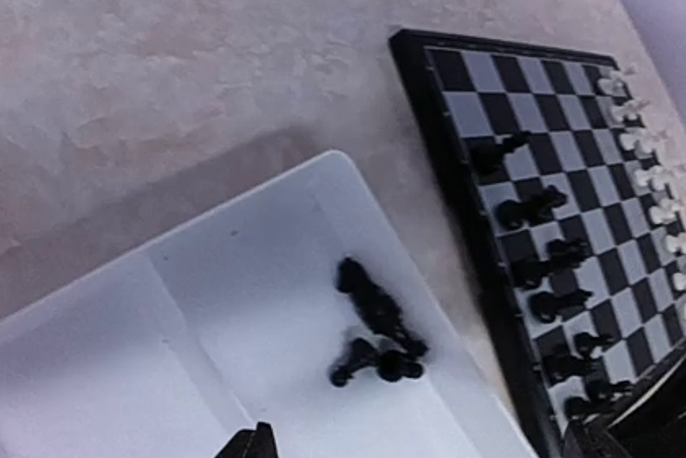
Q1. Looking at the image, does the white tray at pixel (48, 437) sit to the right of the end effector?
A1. no

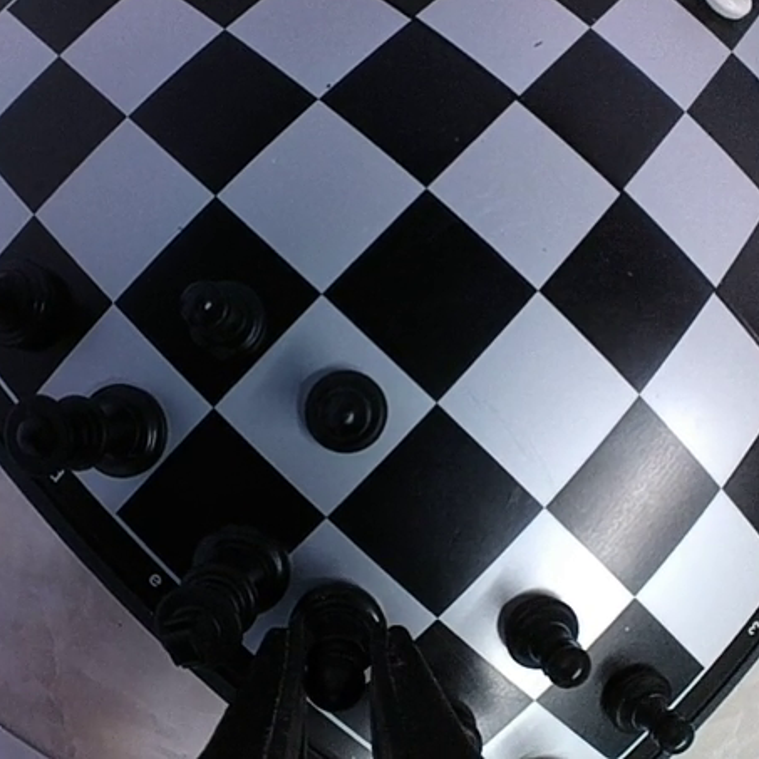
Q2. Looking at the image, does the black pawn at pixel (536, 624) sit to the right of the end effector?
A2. yes

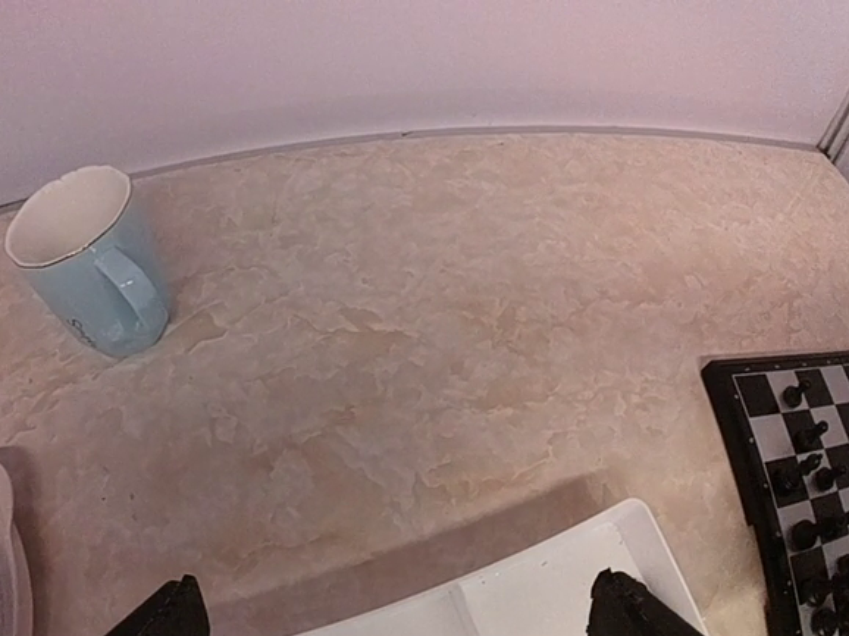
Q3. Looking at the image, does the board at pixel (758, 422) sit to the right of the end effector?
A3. yes

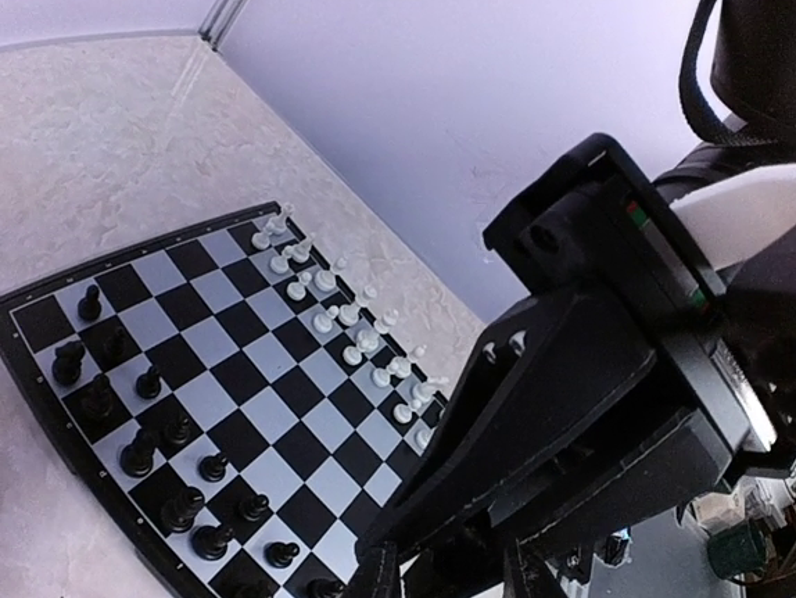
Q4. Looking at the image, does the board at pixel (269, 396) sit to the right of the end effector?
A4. no

